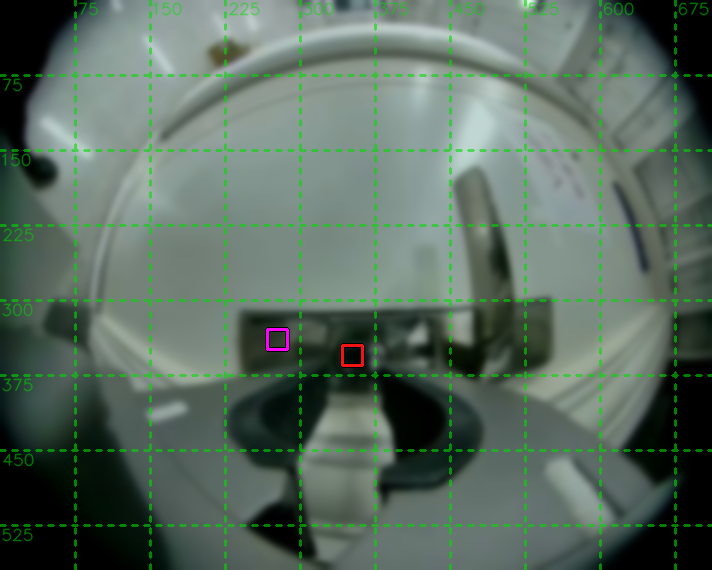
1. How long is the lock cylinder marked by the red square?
Probably 4.0 cm.
